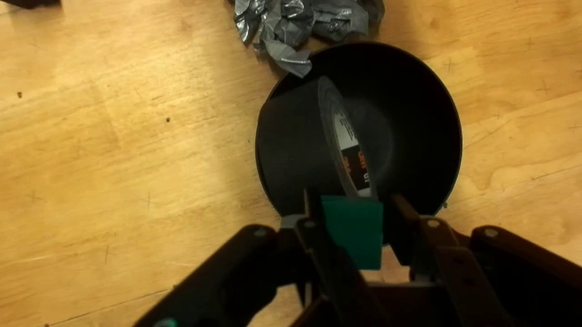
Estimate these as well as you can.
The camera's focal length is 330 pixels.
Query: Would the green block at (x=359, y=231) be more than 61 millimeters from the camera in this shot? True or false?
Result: true
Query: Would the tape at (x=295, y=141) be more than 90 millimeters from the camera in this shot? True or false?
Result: true
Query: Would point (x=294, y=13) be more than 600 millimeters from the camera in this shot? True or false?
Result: false
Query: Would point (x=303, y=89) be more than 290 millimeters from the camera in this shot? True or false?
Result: false
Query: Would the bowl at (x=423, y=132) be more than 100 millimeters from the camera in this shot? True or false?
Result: true
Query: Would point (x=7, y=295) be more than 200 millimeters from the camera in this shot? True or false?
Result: true
